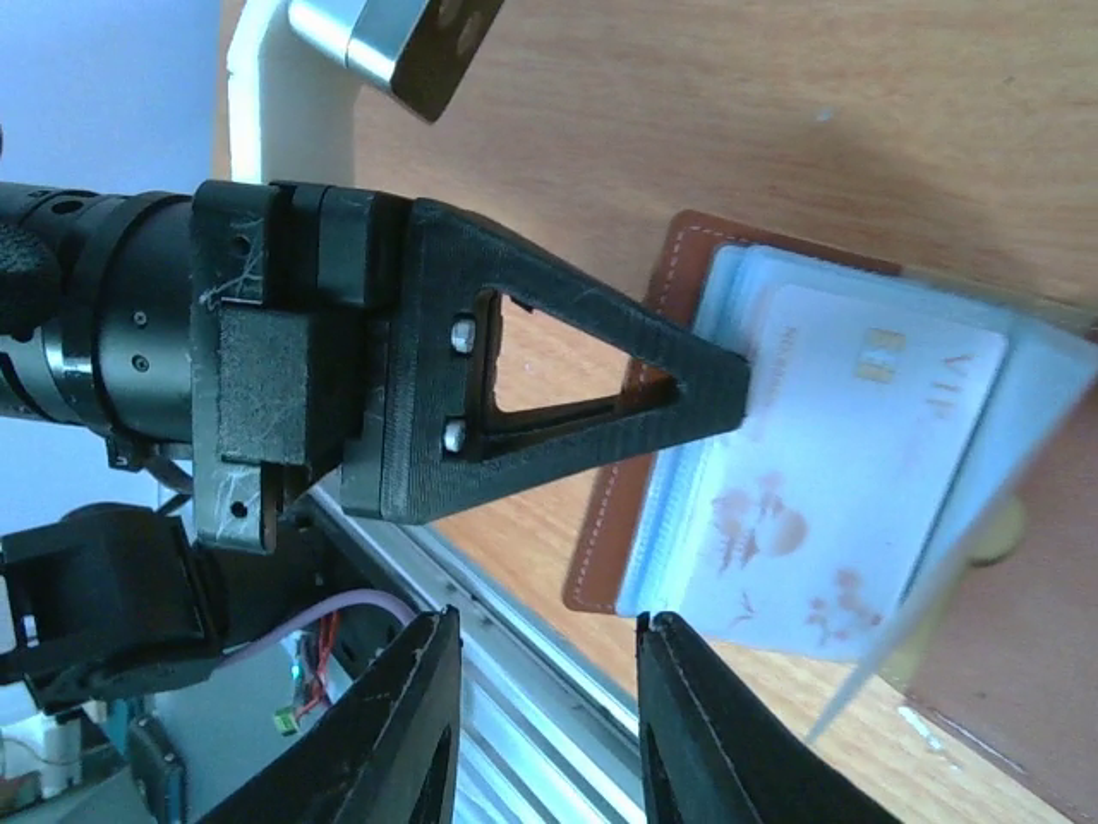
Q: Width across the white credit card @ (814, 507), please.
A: 5.3 centimeters
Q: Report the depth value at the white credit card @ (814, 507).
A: 15.9 centimeters
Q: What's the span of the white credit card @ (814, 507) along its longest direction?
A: 9.0 centimeters
